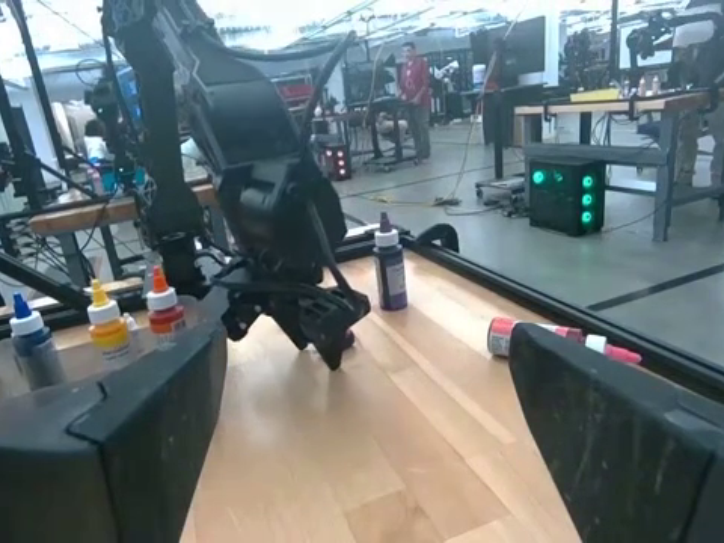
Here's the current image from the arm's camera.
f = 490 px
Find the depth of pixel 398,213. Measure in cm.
363.5 cm
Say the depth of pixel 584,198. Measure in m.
3.154 m
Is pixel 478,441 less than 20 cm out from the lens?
no
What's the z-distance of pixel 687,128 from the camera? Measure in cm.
316.5 cm
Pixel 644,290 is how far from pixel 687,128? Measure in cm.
142.1 cm
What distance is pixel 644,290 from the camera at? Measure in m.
2.387 m
